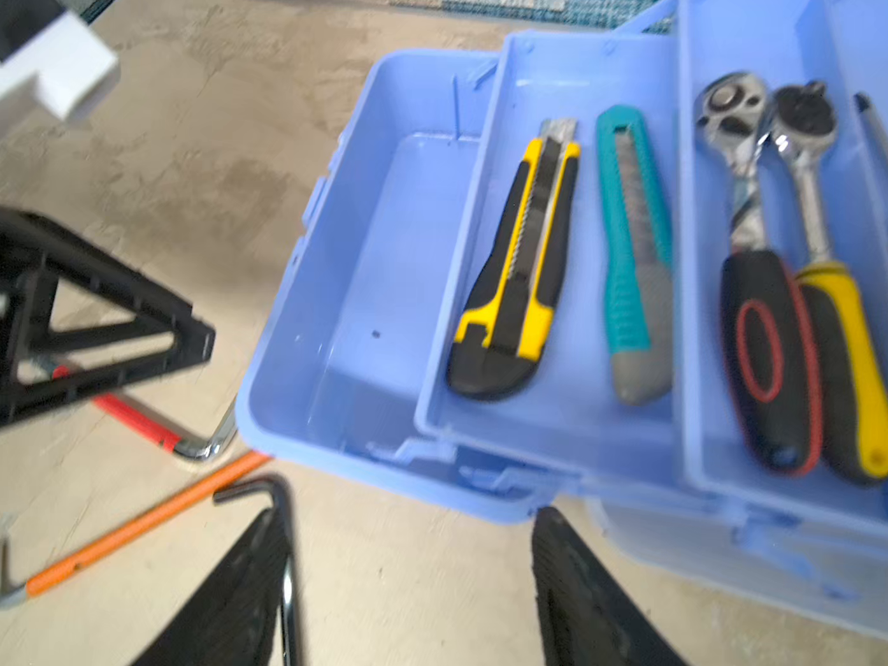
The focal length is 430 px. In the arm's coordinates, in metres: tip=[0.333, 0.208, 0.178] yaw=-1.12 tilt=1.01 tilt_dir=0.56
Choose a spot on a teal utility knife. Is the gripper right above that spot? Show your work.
Teal utility knife: at (639, 299)
Going straight down, the gripper lands at: (455, 554)
Gap right in the picture ~ 0.091 m
Gap up in the picture ~ 0.088 m
Picture right, in the arm's axes = (cos(yaw), sin(yaw)) = (cos(-1.12), sin(-1.12)) = (0.436, -0.900)
Picture up, in the arm's axes = (-sin(yaw), cos(yaw)) = (0.900, 0.436)
Move = gap right * picture right + gap up * picture up = 0.091 * (0.436, -0.900) + 0.088 * (0.900, 0.436) = (0.119, -0.044) m
New position = tip + move = (0.333, 0.208) + (0.119, -0.044) = (0.452, 0.164) m
Length of the move = sqrt(0.119**2 + (-0.044)**2) = 0.127 m
Lined up (within 0.02 m)? 0.127 >= 0.02, so no
